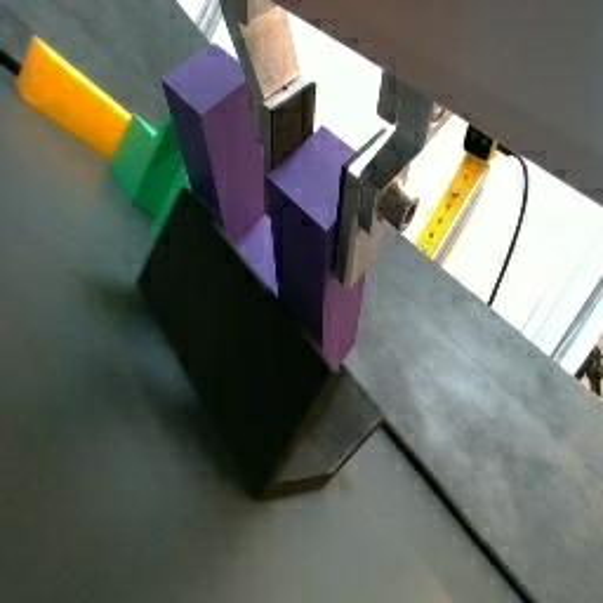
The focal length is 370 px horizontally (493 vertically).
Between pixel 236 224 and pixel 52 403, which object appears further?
pixel 236 224

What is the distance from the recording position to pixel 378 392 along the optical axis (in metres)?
0.370

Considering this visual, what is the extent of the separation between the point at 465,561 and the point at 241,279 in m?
0.216

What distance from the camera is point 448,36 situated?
0.201 feet

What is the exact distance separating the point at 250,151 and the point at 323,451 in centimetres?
12.1

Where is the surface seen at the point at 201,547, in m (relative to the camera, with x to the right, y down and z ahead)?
(-0.027, 0.053, 0.106)

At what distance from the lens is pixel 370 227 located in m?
0.115

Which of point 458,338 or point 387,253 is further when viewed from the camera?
point 387,253

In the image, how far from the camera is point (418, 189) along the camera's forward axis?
0.602 m

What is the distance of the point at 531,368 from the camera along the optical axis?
15.37 inches

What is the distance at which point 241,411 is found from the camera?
152 millimetres

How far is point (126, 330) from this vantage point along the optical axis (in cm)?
16.2

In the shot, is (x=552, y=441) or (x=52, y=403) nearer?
(x=52, y=403)

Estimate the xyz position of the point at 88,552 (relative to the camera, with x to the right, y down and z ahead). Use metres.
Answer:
(-0.047, 0.043, 0.084)

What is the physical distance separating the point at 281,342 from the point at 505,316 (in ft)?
1.518

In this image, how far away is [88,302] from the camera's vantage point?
0.156 meters

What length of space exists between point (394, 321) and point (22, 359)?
1.215 ft

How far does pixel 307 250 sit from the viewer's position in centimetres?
13.5

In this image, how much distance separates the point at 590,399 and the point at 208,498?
1.350 ft

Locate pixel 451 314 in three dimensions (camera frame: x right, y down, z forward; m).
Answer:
(0.184, 0.009, 0.431)

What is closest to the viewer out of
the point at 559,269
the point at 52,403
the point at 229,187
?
the point at 52,403

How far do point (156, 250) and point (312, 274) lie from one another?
0.335ft

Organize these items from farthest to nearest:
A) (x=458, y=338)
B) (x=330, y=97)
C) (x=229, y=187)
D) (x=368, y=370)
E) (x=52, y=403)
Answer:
(x=330, y=97)
(x=458, y=338)
(x=368, y=370)
(x=229, y=187)
(x=52, y=403)
